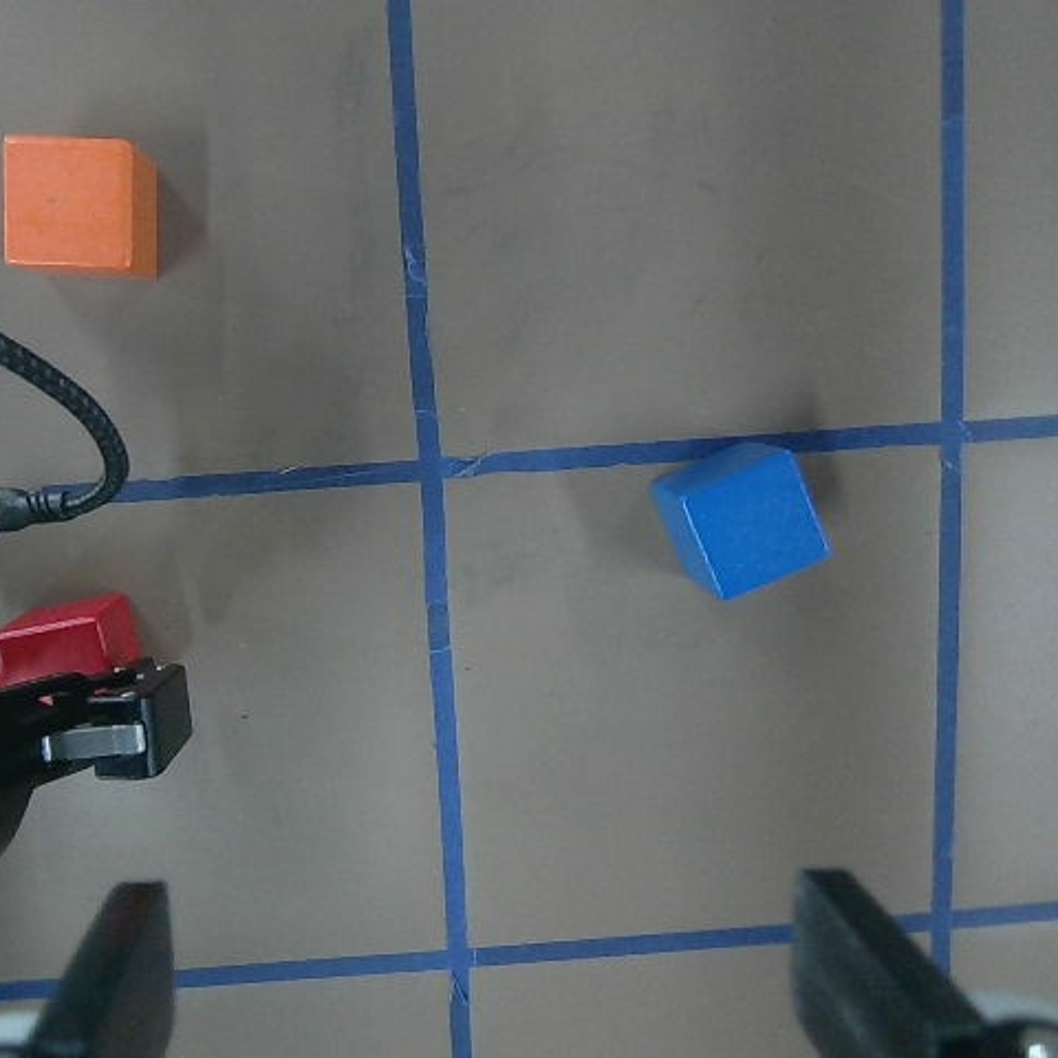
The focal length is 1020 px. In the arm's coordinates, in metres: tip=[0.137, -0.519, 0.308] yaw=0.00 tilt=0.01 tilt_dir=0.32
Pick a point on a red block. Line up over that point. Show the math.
Red block: pixel (89, 638)
Going straight down, the gripper lands at: (420, 595)
Error right in the image ≈ -0.138 m
Error up in the image ≈ -0.008 m
Image right, in the arm's axes = (cos(yaw), sin(yaw)) = (cos(0.00), sin(0.00)) = (1.000, 0.000)
Image up, in the arm's axes = (-sin(yaw), cos(yaw)) = (0.000, 1.000)
Move = error right * image right + error up * image up = -0.138 * (1.000, 0.000) + (-0.008) * (0.000, 1.000) = (-0.138, -0.008) m
Target = tip + move = (0.137, -0.519) + (-0.138, -0.008) = (-0.001, -0.527) m
Length of the move = sqrt((-0.138)^2 + (-0.008)^2) = 0.138 m
Lined up before the move (within 0.02 m)? 0.138 >= 0.02, so no
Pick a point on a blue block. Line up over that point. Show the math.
Blue block: pixel (739, 516)
Going straight down, the gripper lands at: (420, 595)
Error right in the image ≈ 0.129 m
Error up in the image ≈ 0.038 m
Image right, in the arm's axes = (cos(yaw), sin(yaw)) = (cos(0.00), sin(0.00)) = (1.000, 0.000)
Image up, in the arm's axes = (-sin(yaw), cos(yaw)) = (0.000, 1.000)
Move = error right * image right + error up * image up = 0.129 * (1.000, 0.000) + 0.038 * (0.000, 1.000) = (0.129, 0.038) m
Target = tip + move = (0.137, -0.519) + (0.129, 0.038) = (0.266, -0.481) m
Length of the move = sqrt(0.129^2 + 0.038^2) = 0.134 m
Lined up before the move (within 0.02 m)? 0.134 >= 0.02, so no
